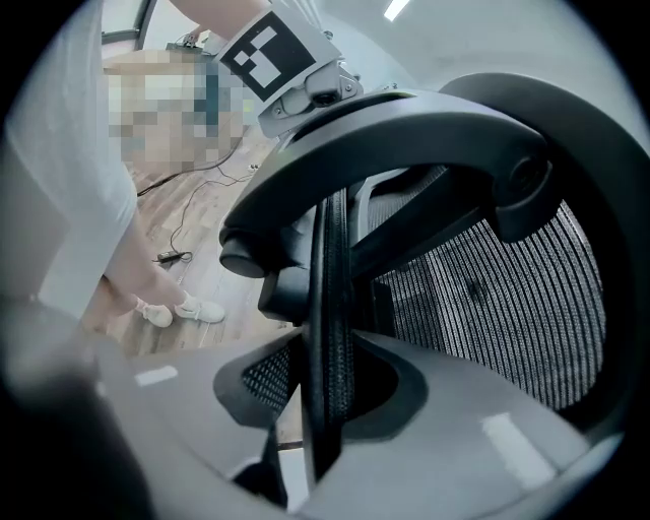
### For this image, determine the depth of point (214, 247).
About 953 mm from the camera.

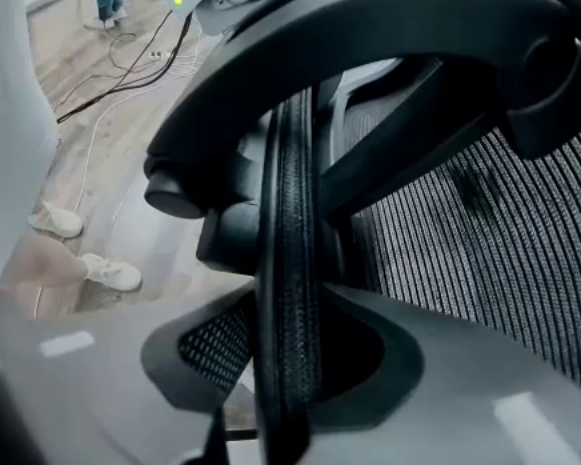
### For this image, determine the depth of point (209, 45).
About 1355 mm from the camera.

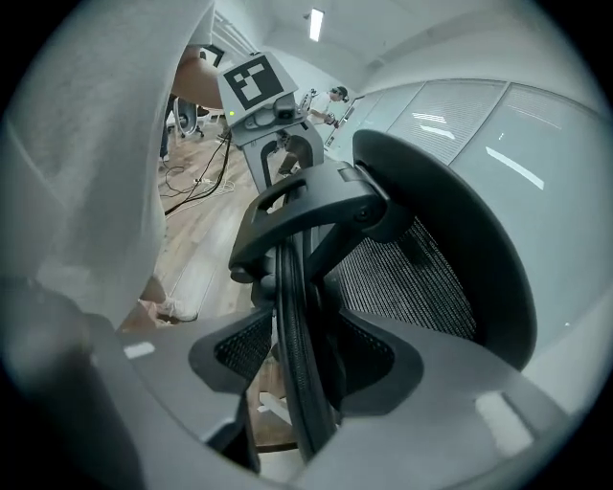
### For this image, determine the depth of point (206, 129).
About 2686 mm from the camera.

